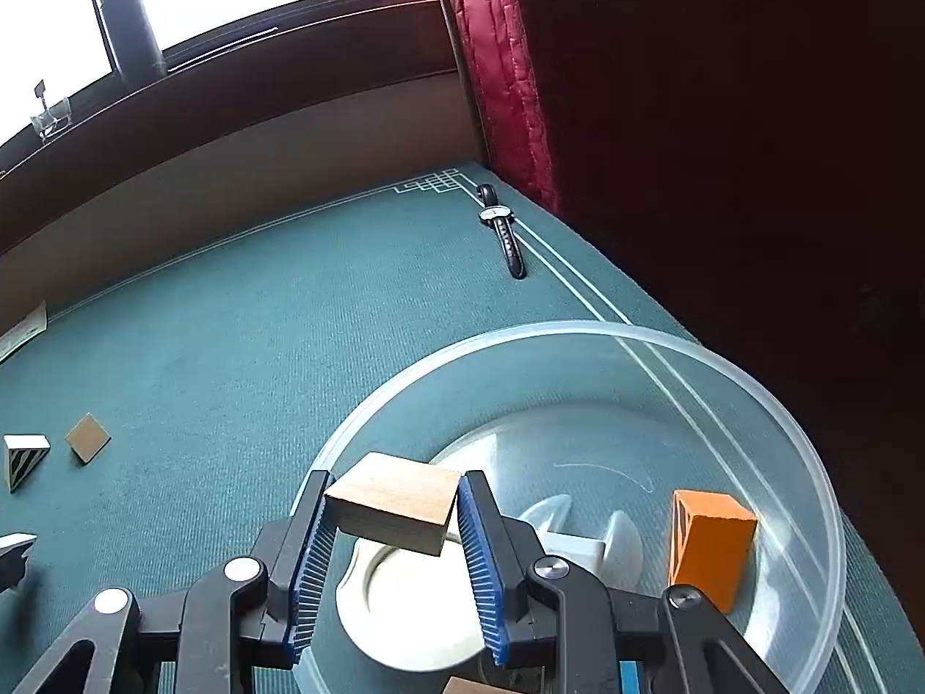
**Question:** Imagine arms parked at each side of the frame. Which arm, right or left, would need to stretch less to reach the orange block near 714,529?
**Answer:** right

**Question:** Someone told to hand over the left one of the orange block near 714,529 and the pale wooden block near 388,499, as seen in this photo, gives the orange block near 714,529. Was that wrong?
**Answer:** yes

